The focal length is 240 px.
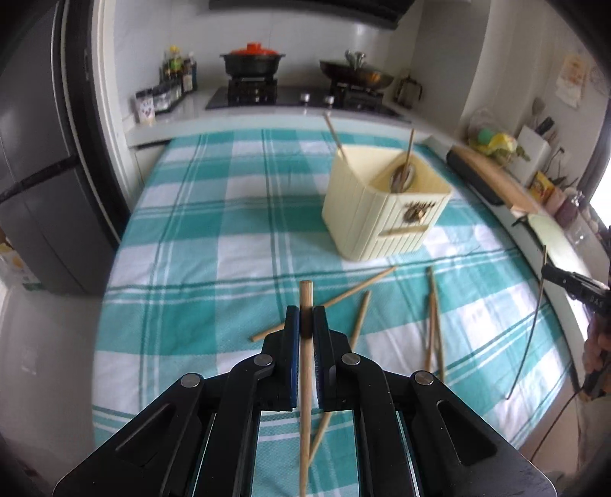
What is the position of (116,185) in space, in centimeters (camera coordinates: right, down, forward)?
(-58.2, -21.2, 54.2)

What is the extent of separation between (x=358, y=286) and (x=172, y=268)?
10.40 inches

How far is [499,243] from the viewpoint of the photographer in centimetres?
43.7

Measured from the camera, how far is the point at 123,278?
274 mm

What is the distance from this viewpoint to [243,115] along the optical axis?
22.55 inches

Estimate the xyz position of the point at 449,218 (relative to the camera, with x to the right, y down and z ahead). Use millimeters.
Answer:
(331, -79, 459)

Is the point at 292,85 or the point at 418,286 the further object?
the point at 292,85

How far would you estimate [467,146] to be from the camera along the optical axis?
75.6 cm

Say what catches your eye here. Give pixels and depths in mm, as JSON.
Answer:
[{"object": "spoon", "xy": [403, 178], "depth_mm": 369}, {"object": "checked table", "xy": [214, 245], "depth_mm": 336}, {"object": "cream holder", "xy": [382, 214], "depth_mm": 275}]

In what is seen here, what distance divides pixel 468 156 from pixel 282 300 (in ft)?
2.460

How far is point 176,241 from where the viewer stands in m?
0.330

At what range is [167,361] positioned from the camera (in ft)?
0.716

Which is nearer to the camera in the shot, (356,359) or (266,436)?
(356,359)

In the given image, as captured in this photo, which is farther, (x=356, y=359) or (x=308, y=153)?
(x=308, y=153)

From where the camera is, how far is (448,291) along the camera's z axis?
33.1 centimetres

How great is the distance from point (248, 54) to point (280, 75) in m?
0.406

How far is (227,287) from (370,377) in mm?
256

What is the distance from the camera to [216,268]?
1.015ft
